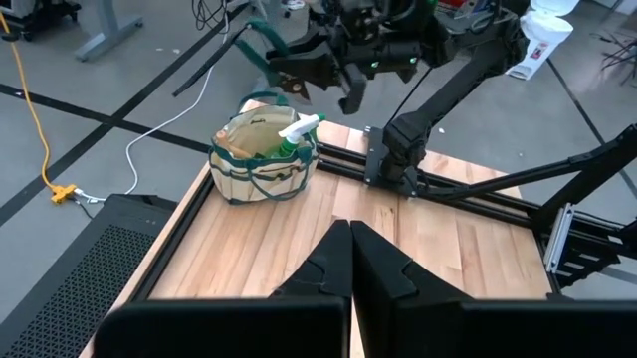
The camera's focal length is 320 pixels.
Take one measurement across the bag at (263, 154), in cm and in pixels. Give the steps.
Actual span ≈ 18.1 cm
Opposite edges: (260, 107), (266, 198)
Apparent span = √((266 - 260)² + (198 - 107)²) = 91 px
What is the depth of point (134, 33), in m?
2.570
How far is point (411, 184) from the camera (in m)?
0.738
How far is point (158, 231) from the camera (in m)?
0.738
